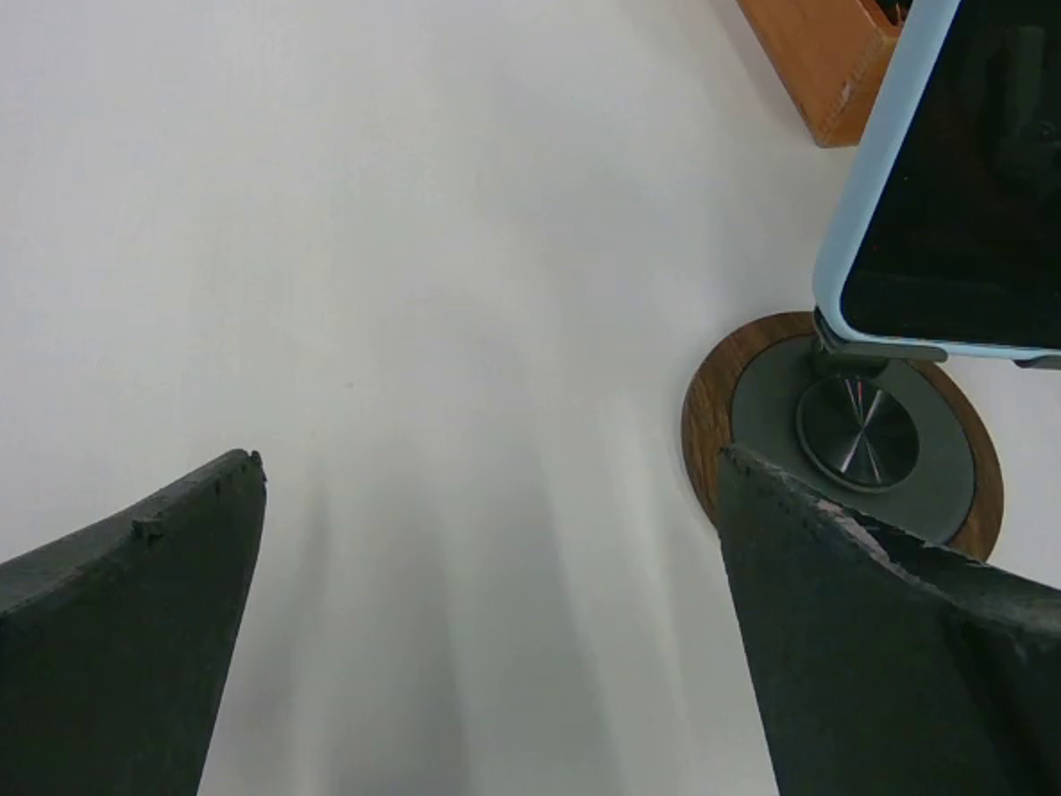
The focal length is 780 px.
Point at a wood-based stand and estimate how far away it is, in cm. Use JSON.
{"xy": [942, 501], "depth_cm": 21.1}
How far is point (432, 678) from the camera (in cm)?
18.5
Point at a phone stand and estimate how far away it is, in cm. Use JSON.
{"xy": [847, 410], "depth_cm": 21.9}
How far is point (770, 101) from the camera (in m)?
0.30
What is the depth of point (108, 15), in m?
0.29
